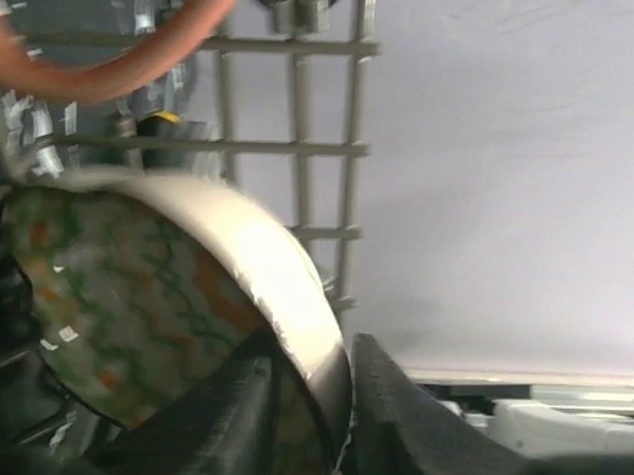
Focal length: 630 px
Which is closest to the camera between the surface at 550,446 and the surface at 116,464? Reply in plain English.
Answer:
Looks like the surface at 116,464.
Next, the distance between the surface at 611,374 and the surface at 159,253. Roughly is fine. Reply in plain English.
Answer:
Approximately 25 inches.
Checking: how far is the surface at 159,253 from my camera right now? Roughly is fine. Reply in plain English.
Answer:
Maybe 6 inches.
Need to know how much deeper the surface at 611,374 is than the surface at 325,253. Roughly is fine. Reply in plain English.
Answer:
My estimate is 4 inches.
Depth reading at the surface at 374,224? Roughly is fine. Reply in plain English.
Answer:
Maybe 21 inches.
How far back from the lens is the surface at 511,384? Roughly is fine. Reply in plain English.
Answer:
Maybe 27 inches.
